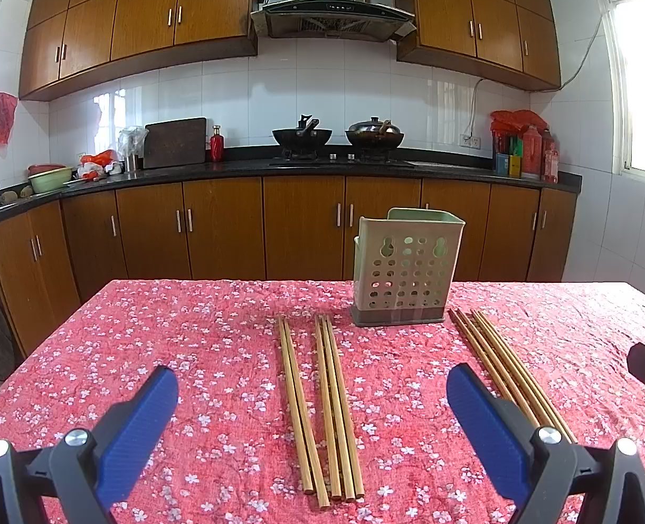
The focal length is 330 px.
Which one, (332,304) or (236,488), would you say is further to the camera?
(332,304)

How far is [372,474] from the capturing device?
20.4cm

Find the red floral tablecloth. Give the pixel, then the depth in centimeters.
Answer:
[189, 336], 37.5 centimeters

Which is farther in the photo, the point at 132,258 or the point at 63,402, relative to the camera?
the point at 132,258

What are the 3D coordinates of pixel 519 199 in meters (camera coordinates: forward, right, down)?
(1.559, 1.101, -0.361)

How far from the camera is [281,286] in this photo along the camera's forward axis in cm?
51.7

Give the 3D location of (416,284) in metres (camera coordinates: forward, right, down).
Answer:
(0.403, 0.120, 0.027)

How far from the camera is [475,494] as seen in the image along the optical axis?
17.6 cm

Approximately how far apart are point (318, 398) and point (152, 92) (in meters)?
2.165

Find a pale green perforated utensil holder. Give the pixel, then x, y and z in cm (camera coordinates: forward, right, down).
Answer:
[402, 267], at (38.9, 9.8, 0.7)

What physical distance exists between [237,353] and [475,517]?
0.965 ft

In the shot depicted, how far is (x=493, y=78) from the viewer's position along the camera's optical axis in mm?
1771

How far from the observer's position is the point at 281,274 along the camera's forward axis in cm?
158.0

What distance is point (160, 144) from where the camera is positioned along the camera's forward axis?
1740 mm

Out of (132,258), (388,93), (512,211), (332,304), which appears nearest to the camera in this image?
(332,304)

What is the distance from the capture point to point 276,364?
0.335 meters

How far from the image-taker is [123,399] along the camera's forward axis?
25.6 cm

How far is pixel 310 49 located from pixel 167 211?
1308 millimetres

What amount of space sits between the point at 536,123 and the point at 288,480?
2406 mm
